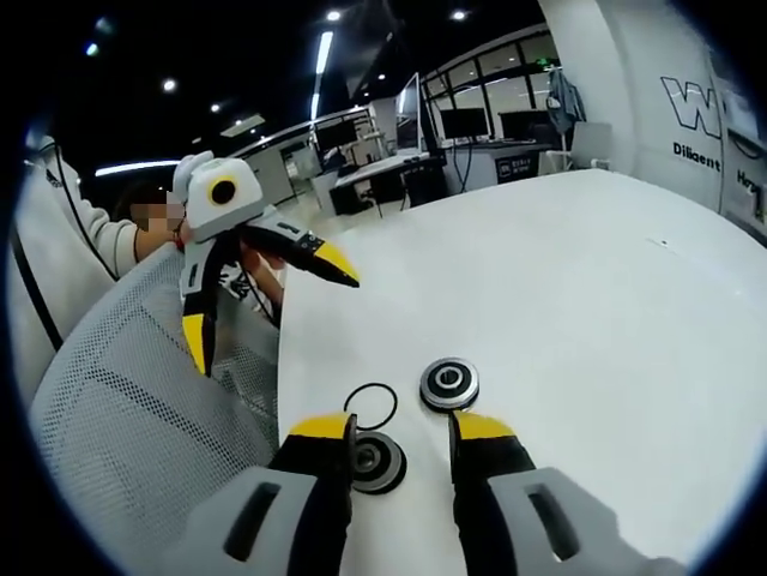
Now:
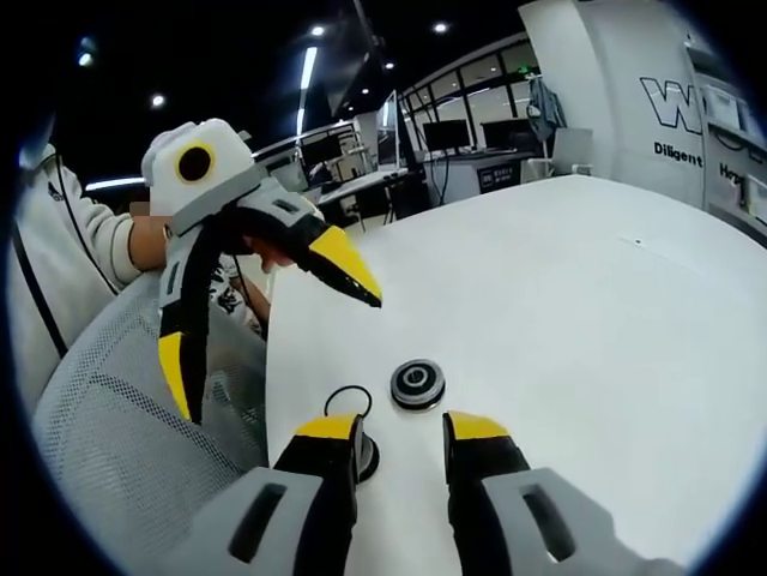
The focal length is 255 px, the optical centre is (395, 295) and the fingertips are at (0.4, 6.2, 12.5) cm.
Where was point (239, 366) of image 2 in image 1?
[250, 355]
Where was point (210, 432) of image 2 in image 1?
[214, 427]
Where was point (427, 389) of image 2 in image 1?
[461, 392]
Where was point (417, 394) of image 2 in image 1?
[450, 397]
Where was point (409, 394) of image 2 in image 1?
[441, 396]
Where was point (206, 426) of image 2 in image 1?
[212, 419]
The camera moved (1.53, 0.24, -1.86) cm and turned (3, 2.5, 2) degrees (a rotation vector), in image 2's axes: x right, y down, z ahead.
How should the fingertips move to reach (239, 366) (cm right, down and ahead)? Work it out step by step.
In image 1: (250, 355)
Lens distortion: too large to triangulate
Depth ≈ 26.8 cm
Right of the camera ≈ -19.7 cm
Down from the camera ≈ 9.0 cm
Offset = (right, down, depth) − fingertips = (-19.7, 9.0, 26.8) − (0.4, 6.2, 12.5) = (-20.1, 2.8, 14.3) cm
Between the fingers? no
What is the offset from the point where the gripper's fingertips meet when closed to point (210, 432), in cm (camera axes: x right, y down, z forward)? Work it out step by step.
In image 1: (214, 427)
Lens distortion: too large to triangulate
Depth ≈ 17.6 cm
Right of the camera ≈ -18.5 cm
Down from the camera ≈ 13.7 cm
Offset = (right, down, depth) − fingertips = (-18.5, 13.7, 17.6) − (0.4, 6.2, 12.5) = (-18.9, 7.5, 5.1) cm
Between the fingers? no
